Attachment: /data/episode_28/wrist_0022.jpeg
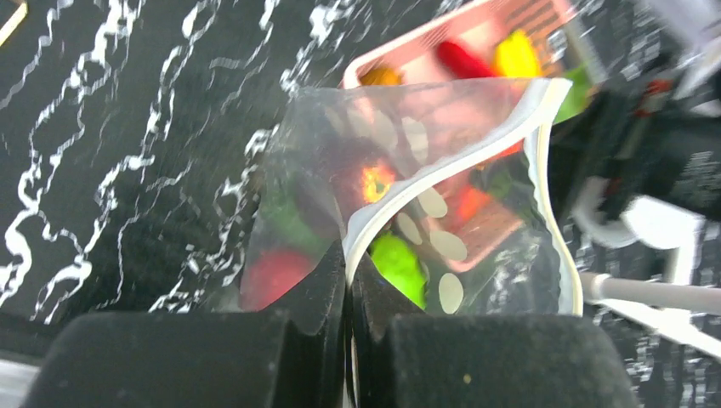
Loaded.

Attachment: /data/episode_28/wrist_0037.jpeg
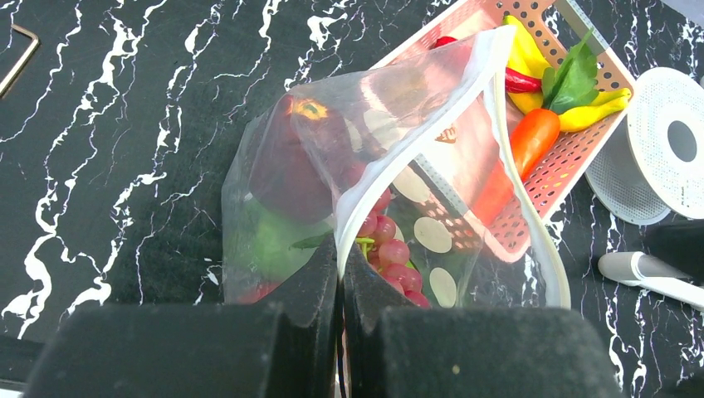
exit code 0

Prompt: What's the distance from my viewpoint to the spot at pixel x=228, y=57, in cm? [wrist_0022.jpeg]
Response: 34.8

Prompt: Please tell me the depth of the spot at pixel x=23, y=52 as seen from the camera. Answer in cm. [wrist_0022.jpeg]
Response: 29.0

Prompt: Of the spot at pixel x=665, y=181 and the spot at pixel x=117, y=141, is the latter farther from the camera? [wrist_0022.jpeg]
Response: Yes

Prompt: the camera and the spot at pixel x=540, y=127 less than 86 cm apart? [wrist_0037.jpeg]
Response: Yes

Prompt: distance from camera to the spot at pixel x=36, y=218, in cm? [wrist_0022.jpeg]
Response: 28.6

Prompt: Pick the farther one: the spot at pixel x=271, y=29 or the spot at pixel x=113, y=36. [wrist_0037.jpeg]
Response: spot at pixel x=271, y=29

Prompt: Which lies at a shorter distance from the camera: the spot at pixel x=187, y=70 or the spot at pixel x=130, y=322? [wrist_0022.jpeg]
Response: spot at pixel x=130, y=322

